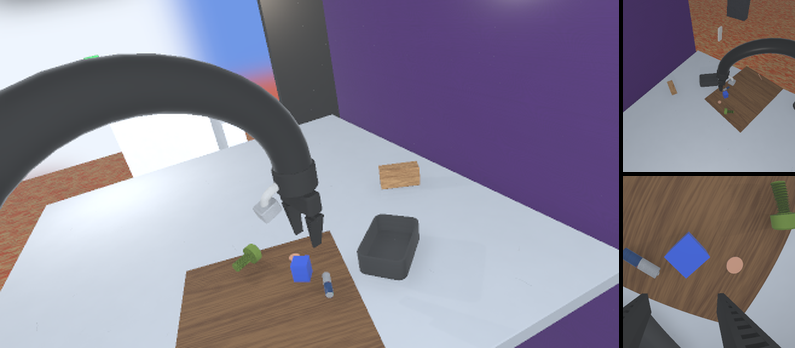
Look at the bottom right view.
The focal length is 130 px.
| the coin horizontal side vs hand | Right |
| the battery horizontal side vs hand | Left |
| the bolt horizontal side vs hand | Right |
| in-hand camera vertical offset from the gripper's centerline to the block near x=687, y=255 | Up: 3 centimeters |
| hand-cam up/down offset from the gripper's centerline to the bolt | Up: 8 centimeters |
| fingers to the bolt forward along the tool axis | 5 centimeters |
